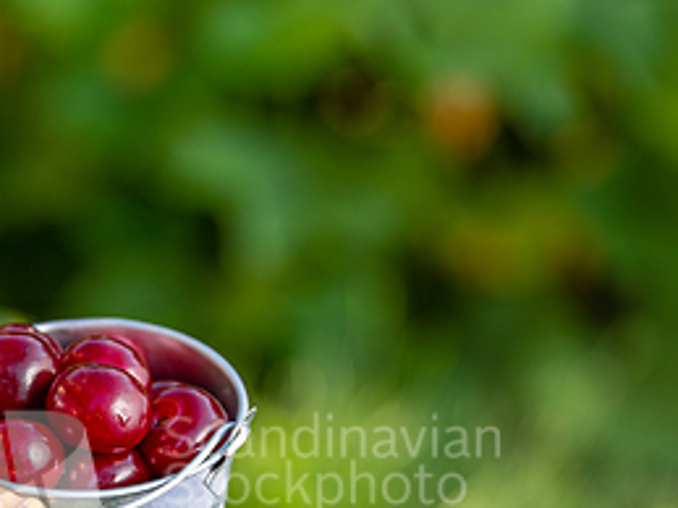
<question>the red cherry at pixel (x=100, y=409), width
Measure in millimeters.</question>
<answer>Around 22 millimetres.</answer>
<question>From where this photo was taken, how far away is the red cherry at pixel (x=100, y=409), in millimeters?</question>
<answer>Around 350 millimetres.</answer>
